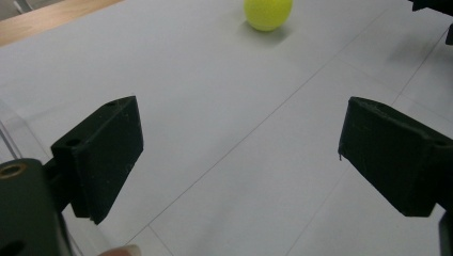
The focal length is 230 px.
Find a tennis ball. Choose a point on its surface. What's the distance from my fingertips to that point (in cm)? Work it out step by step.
Where the fingertips would meet: pixel (236, 118), depth ≈ 10.8 cm
Tennis ball: pixel (266, 12), depth ≈ 29.6 cm
Forward = object depth - fingertip depth = 29.6 - 10.8 = 18.8 cm
Right of the fingertips ≈ 4.6 cm
Down from the fingertips ≈ -14.4 cm
Straight-line distance = √(forward² + right² + down²) = √(18.8² + 4.6² + (-14.4)²) = 24.1 cm
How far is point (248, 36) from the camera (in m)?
0.328
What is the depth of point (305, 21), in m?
0.360
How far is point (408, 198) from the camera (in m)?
0.068
